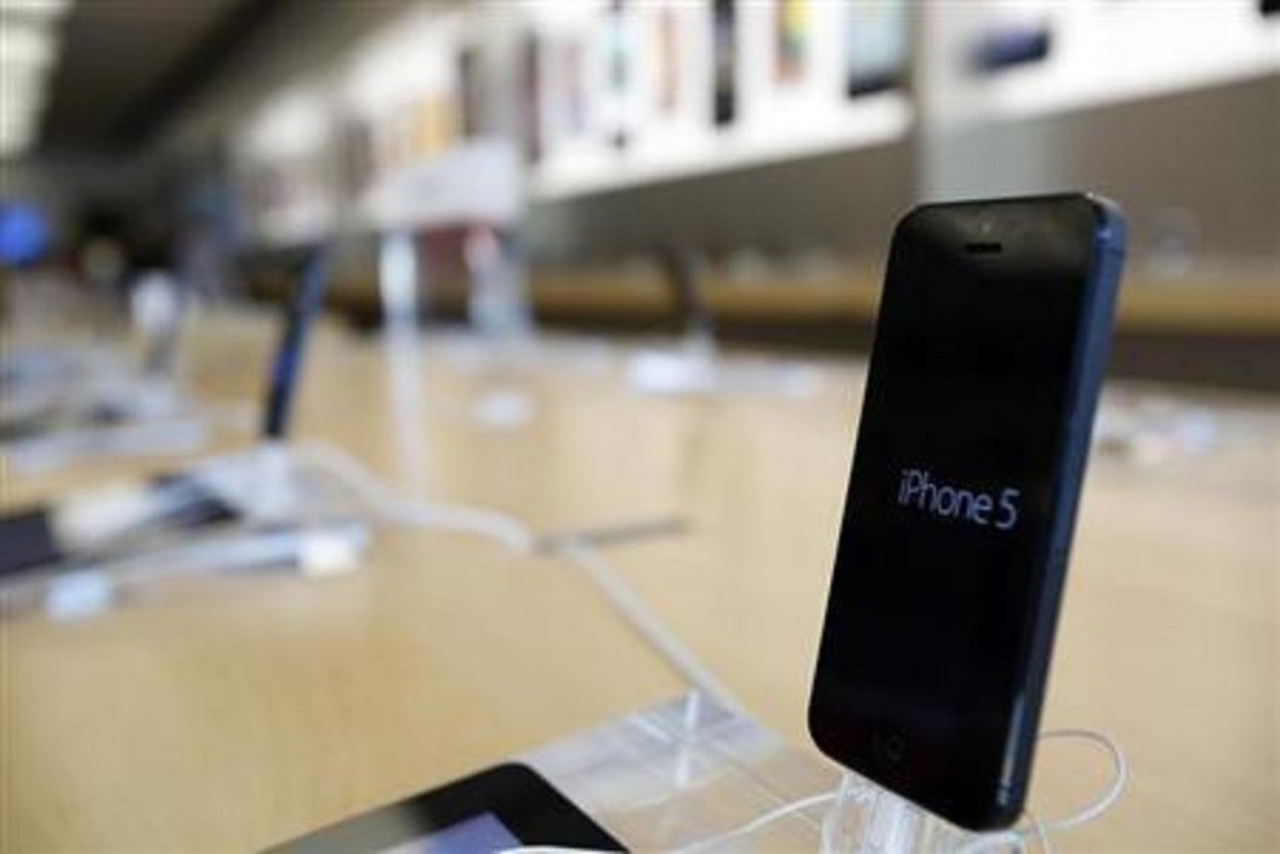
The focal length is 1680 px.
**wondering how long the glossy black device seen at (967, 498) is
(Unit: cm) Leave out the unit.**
12.2

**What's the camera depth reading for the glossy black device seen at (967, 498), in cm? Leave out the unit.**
33.8

